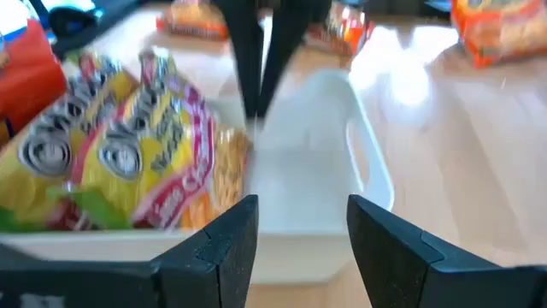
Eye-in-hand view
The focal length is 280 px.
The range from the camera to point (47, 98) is 169 mm.
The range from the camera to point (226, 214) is 86 mm.
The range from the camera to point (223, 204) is 176 mm.
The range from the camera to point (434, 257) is 61 mm.
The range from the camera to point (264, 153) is 260 mm.
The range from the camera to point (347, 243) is 136 mm.
